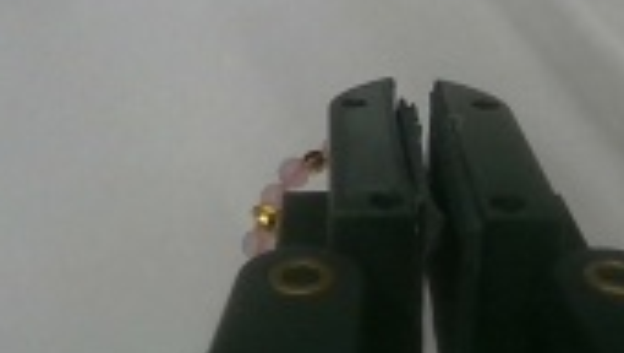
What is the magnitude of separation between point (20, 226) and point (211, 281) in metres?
0.04

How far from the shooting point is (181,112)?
0.582 feet

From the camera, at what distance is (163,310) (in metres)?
0.16

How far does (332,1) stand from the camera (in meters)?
0.19

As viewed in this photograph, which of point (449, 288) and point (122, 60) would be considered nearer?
point (449, 288)

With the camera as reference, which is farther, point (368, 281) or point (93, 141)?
point (93, 141)

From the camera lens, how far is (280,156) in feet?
0.56

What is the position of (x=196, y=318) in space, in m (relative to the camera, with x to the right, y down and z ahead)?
(-0.022, 0.027, 0.158)

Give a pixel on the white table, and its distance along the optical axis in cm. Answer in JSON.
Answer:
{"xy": [12, 38], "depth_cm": 18.8}

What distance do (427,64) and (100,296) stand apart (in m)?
0.09

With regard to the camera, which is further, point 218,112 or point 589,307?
point 218,112

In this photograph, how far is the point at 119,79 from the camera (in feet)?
0.60

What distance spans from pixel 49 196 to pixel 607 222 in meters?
0.12

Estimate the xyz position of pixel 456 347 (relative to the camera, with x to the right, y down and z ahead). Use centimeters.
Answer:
(1.5, 1.7, 8.3)

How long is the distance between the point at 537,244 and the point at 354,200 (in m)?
0.02

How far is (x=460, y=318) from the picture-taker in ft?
0.27

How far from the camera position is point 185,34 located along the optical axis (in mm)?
186

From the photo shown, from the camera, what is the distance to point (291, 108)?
0.578 feet
